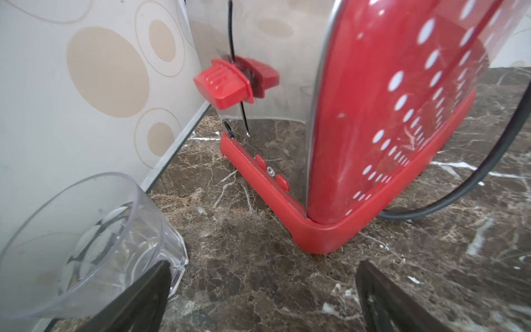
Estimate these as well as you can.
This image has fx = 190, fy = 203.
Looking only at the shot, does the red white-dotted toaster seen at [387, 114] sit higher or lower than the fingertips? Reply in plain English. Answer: The red white-dotted toaster seen at [387, 114] is higher in the shot.
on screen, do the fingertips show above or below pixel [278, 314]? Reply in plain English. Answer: In the picture, the fingertips are above pixel [278, 314].
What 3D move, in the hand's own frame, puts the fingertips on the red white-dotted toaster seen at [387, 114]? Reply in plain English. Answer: 5 centimeters right, 7 centimeters up and 2 centimeters forward in the hand's frame.
